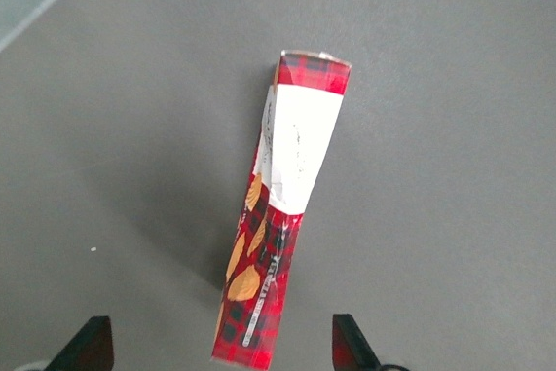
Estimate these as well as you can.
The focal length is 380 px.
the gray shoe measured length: Not in this picture.
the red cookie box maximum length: 213 millimeters.
